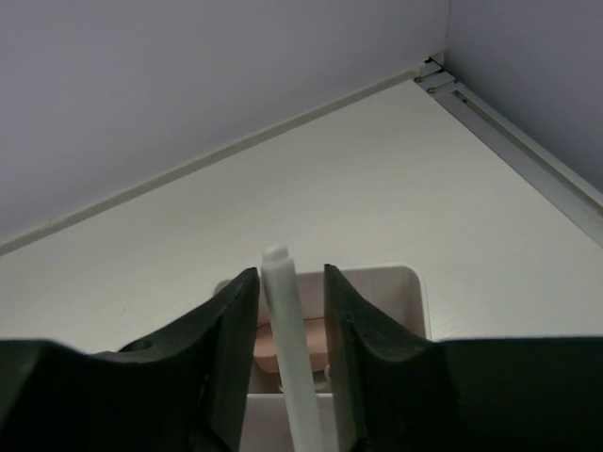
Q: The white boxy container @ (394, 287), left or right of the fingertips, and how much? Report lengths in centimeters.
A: 4.6cm right
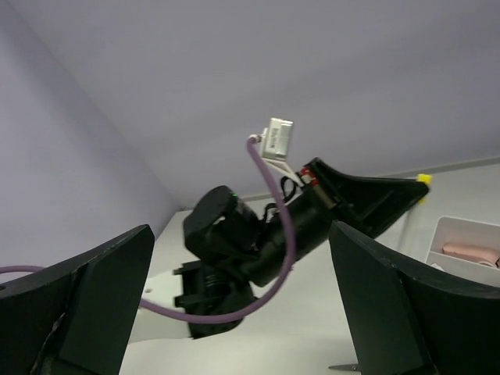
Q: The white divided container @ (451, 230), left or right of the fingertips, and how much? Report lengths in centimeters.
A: 27.5cm right
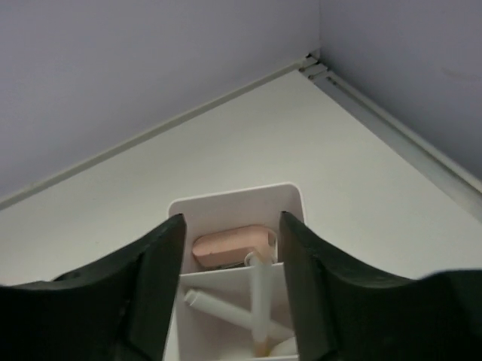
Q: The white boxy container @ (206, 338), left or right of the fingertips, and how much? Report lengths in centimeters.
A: 2.2cm left
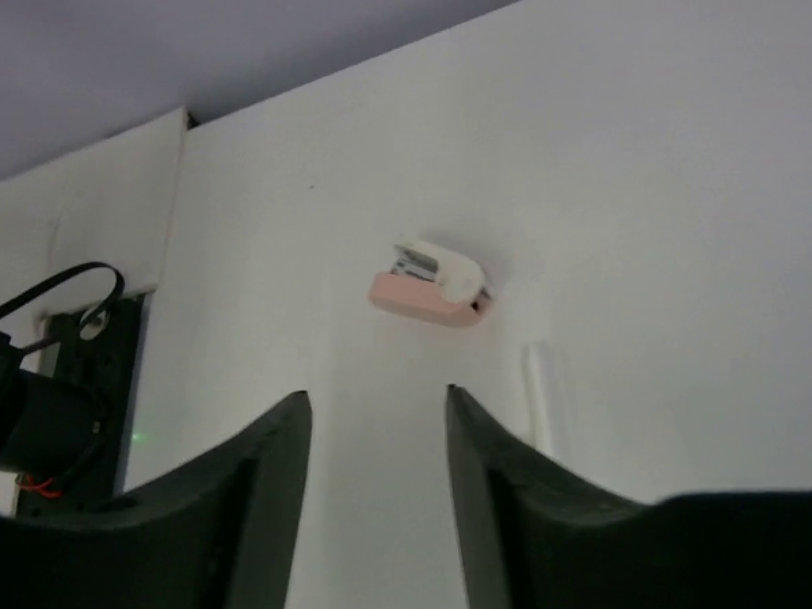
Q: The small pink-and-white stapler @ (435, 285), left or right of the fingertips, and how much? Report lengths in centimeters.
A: 2.6cm right
